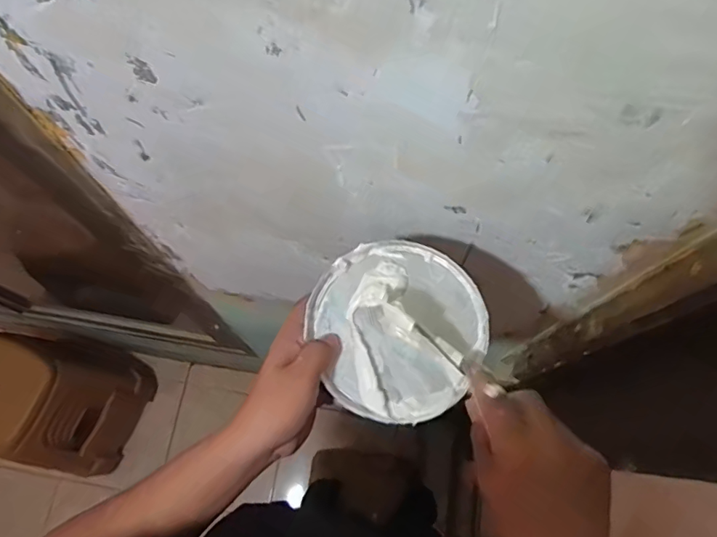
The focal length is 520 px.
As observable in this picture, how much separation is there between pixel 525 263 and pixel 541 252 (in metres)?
0.031

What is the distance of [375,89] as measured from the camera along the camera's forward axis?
33.6cm

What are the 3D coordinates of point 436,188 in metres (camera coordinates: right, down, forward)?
(0.067, -0.069, 0.448)

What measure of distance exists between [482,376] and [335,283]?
154 millimetres

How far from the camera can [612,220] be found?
1.482 ft

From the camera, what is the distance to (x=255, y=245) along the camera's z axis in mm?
829

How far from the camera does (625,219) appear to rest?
0.447 meters

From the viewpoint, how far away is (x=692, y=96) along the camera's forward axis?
0.300 metres

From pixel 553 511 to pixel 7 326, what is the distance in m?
1.913

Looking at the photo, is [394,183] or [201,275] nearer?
[394,183]

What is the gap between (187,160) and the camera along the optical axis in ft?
1.509

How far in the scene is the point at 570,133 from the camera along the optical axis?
348 mm

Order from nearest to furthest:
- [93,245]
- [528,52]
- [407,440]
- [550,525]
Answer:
[528,52] → [550,525] → [93,245] → [407,440]

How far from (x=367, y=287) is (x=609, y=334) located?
1.014 ft

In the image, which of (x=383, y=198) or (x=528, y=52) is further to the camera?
(x=383, y=198)

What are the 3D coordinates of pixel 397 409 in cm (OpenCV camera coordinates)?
(3.1, 11.7, 43.1)

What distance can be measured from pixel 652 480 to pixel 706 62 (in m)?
0.529

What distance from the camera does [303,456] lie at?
70.82 inches

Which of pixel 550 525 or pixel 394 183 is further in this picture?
pixel 394 183

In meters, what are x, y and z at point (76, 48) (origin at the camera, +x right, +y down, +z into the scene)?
(-0.192, -0.150, 0.341)

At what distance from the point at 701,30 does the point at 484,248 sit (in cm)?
30.0

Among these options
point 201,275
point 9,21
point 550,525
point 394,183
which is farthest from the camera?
point 201,275

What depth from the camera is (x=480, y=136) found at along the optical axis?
0.366m
